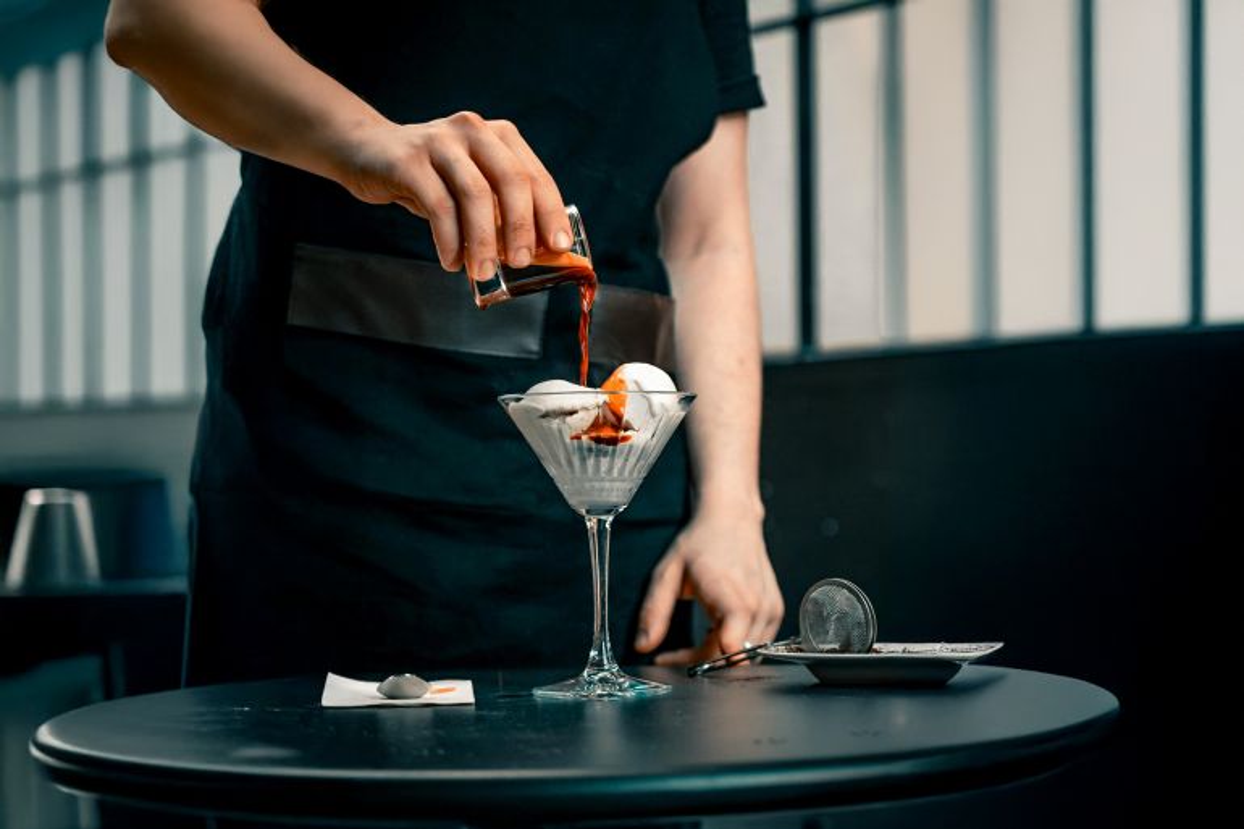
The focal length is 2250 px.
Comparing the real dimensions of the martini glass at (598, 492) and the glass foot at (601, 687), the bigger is the martini glass.
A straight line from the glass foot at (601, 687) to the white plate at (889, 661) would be 0.17 meters long.
